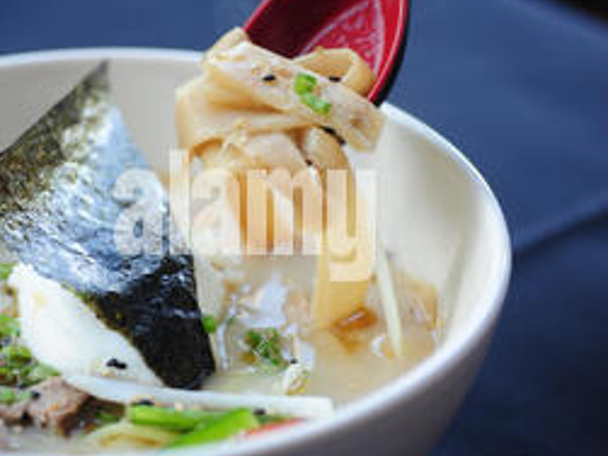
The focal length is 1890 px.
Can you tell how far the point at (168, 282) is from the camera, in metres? 0.495 m
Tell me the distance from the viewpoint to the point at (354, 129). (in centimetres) 50.7 cm
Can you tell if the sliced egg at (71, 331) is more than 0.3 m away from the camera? Yes
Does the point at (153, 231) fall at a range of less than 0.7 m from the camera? Yes
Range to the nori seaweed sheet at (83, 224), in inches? 19.9 in
